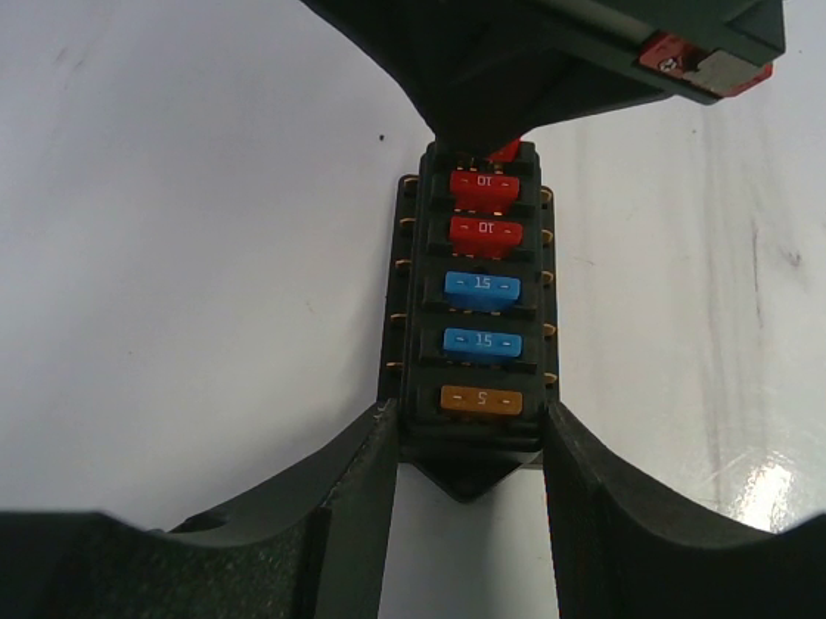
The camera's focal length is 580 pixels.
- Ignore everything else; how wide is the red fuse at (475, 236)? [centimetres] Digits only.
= 1.0
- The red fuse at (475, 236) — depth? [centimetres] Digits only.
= 15.0
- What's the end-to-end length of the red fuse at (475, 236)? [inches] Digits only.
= 0.7
